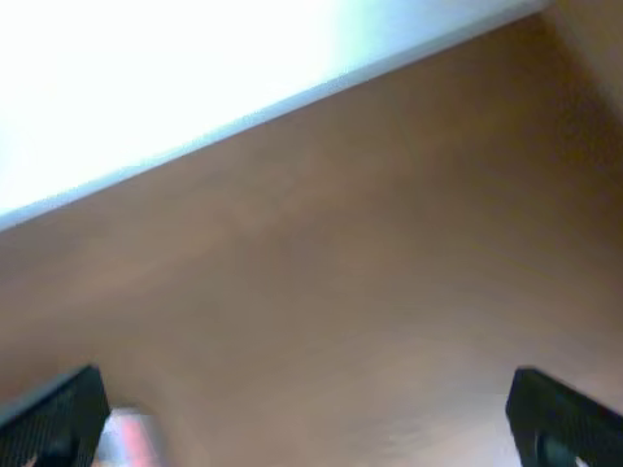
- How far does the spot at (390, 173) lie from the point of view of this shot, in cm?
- Around 51.1 centimeters.
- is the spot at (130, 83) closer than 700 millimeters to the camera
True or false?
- True
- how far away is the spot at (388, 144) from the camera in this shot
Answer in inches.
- I'd estimate 20.5 inches.
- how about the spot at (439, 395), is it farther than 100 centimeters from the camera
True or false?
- False
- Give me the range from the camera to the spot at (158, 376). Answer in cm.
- I'd estimate 45.6 centimeters.
